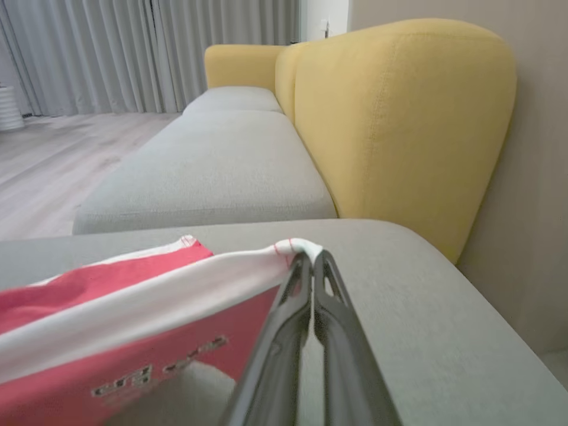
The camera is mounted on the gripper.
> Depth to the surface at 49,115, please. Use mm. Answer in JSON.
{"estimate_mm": 3399}
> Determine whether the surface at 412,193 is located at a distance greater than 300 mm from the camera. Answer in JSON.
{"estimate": true}
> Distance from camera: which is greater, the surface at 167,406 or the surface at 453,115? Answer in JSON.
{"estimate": "surface at 453,115"}
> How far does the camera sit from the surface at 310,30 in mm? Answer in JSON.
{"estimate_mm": 2679}
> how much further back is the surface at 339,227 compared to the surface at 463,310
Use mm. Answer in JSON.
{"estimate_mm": 170}
